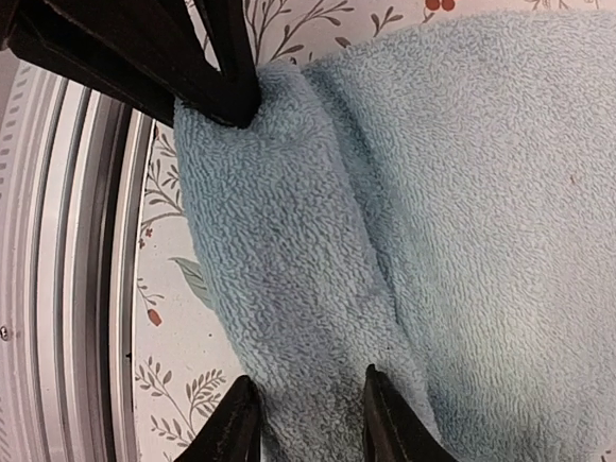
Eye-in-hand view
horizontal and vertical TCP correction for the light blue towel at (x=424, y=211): 3.6 centimetres right and 3.9 centimetres up
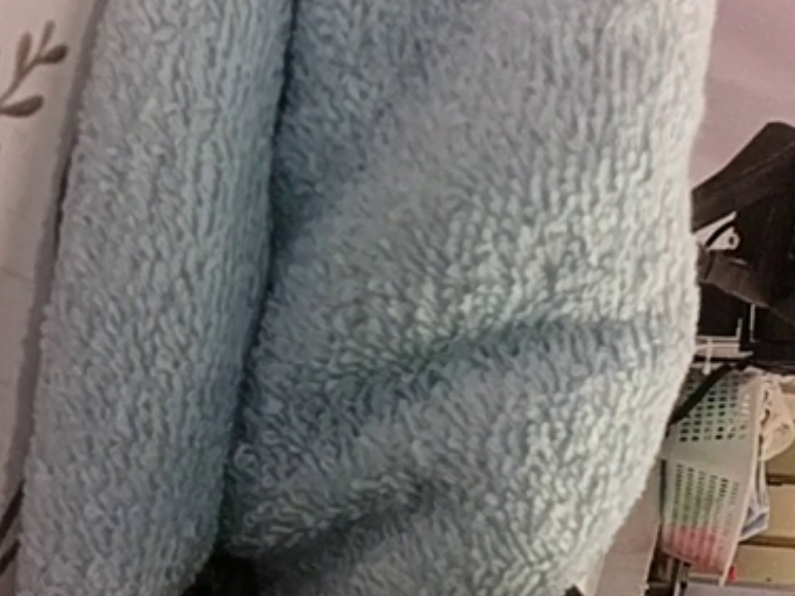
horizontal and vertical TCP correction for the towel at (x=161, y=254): 2.3 centimetres left and 5.2 centimetres up
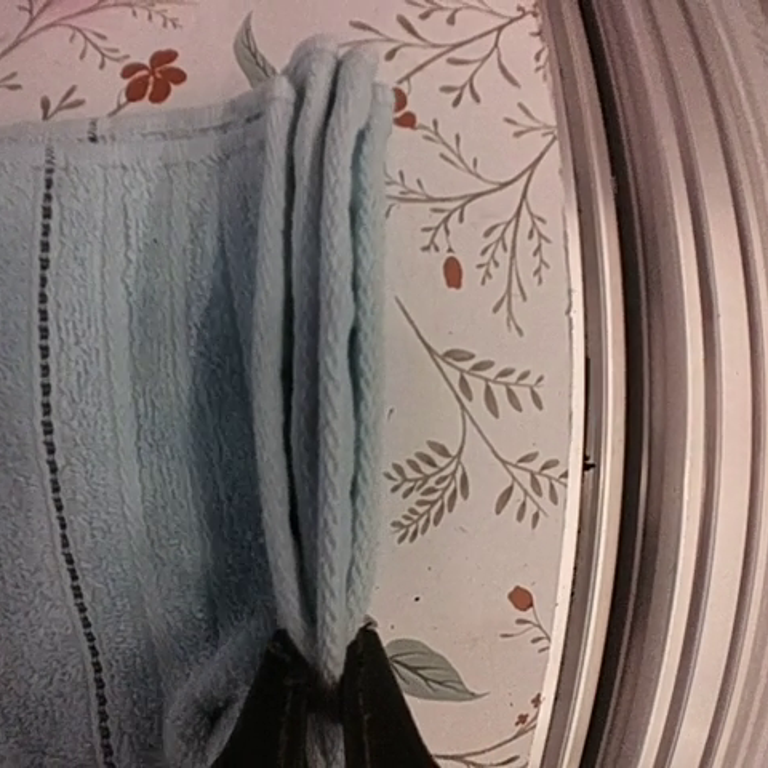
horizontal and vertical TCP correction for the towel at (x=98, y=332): 4.7 centimetres left and 5.0 centimetres up
